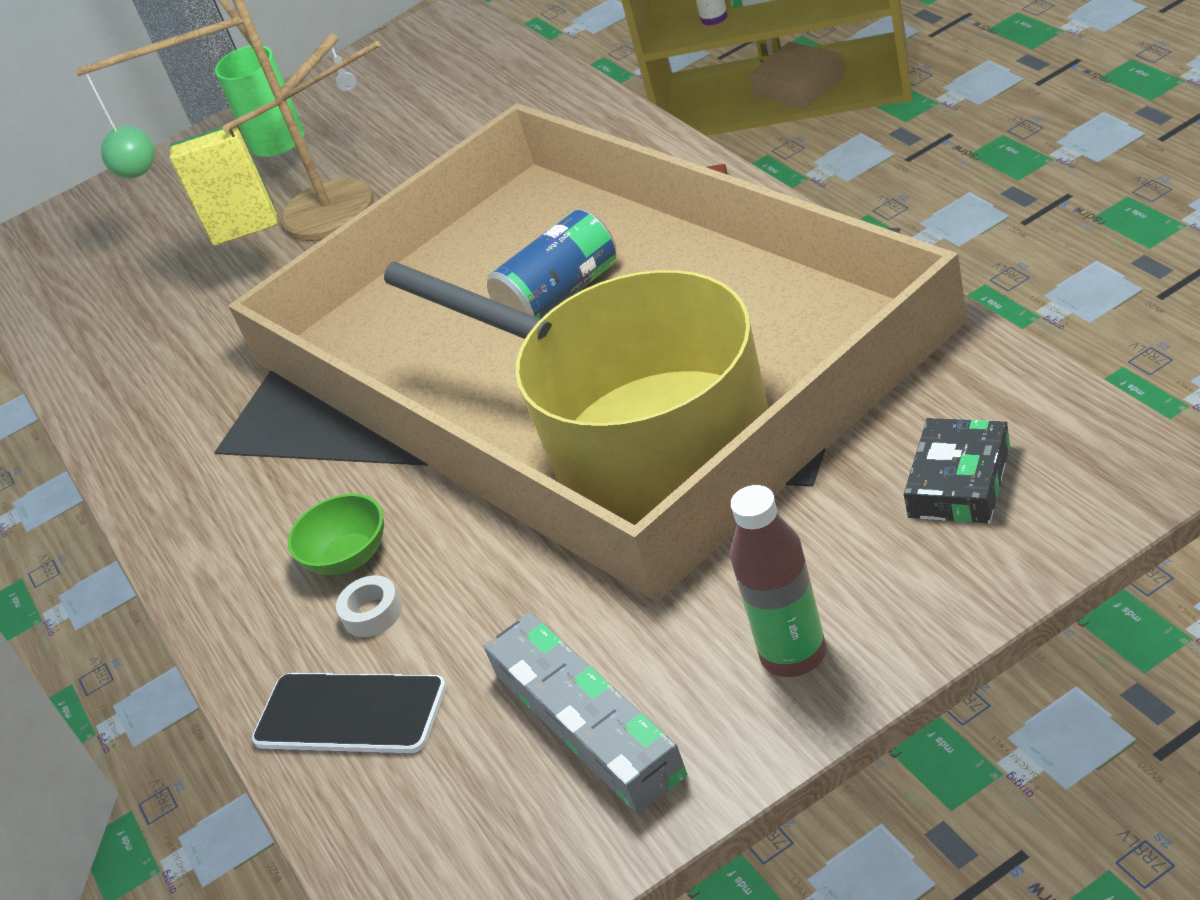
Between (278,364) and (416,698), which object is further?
(278,364)

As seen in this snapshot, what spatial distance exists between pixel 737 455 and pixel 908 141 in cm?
210.0

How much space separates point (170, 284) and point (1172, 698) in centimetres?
136.0

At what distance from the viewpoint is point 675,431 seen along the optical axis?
4.353ft

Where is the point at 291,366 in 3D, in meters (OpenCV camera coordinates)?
(-0.303, -0.082, 1.644)

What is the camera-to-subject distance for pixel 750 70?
3.606 metres

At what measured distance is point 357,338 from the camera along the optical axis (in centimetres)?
170.4

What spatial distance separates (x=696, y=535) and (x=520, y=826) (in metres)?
0.276

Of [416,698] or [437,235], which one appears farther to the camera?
[437,235]

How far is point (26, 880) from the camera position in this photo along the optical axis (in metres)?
2.266

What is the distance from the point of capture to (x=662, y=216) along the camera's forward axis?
1.727 metres

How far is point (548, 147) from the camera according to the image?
5.982 ft

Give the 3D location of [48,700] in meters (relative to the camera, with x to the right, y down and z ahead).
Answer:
(-0.782, 0.355, 2.371)

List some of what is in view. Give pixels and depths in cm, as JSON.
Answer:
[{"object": "sponge", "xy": [223, 184], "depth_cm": 172.4}, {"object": "box", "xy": [586, 712], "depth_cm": 121.3}]

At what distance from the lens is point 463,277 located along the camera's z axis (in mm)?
1737

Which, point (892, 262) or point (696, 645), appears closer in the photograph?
point (696, 645)

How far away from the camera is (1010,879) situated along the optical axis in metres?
2.039

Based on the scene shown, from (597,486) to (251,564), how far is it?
1.098 feet
